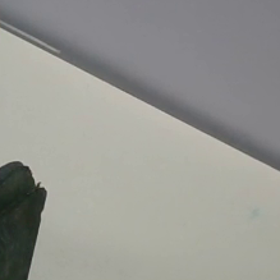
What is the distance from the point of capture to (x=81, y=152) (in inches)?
23.05

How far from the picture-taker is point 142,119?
63.8cm

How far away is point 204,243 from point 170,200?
2.26 inches

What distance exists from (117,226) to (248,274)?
0.496ft

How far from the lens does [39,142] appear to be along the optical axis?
573 millimetres

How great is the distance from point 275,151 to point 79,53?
263mm

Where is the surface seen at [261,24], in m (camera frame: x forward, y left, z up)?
(0.541, -0.122, 0.115)

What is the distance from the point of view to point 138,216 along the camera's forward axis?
1.873 feet

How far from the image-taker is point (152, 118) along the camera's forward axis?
25.41 inches

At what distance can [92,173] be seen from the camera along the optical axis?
57.7 centimetres

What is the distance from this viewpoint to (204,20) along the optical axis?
1.832ft

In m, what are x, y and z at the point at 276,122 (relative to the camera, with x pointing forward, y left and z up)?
(0.634, -0.160, 0.021)

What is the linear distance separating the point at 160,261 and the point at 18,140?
0.18m

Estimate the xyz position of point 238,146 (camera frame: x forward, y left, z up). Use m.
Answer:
(0.678, -0.122, -0.008)

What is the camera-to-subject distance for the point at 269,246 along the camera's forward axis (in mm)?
616

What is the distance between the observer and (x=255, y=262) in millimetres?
596
